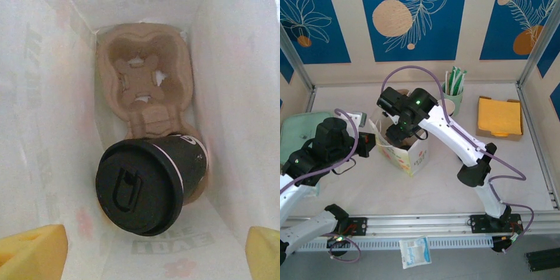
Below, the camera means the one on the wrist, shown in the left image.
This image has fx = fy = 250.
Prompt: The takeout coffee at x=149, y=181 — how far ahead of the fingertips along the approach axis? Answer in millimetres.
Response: Around 94 mm to go.

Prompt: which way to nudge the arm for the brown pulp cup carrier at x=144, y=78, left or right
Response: It's left for the brown pulp cup carrier at x=144, y=78.

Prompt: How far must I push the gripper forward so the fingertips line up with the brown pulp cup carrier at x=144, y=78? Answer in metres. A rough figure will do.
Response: The brown pulp cup carrier at x=144, y=78 is 0.23 m ahead.

